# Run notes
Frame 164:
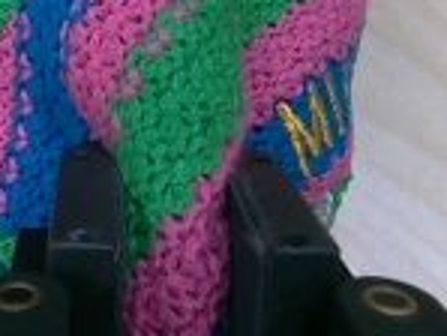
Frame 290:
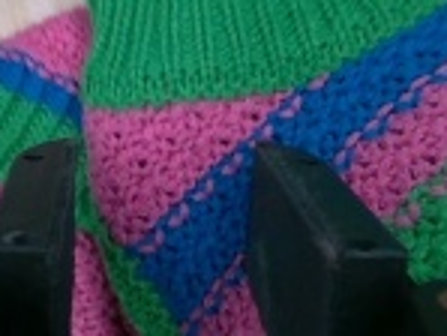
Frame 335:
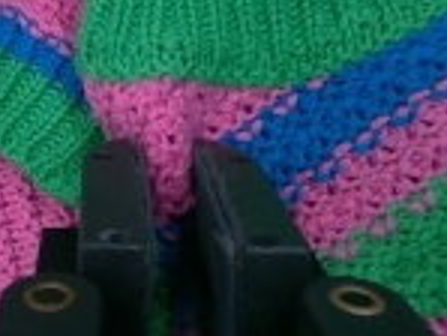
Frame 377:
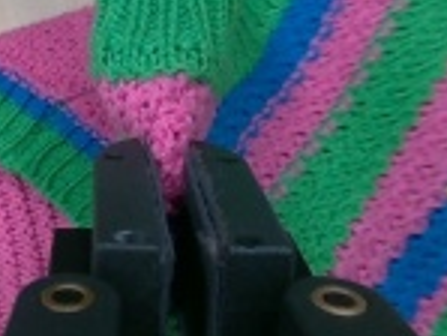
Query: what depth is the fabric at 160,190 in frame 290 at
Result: 101 millimeters
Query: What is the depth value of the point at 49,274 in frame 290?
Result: 68 millimeters
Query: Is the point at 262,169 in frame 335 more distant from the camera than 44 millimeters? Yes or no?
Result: yes
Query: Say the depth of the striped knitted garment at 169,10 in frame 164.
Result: 90 millimeters
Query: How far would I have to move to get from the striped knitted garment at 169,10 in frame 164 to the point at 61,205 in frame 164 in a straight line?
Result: 31 millimeters
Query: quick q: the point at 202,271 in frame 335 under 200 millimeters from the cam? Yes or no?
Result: yes
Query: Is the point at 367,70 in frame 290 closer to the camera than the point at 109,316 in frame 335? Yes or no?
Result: no
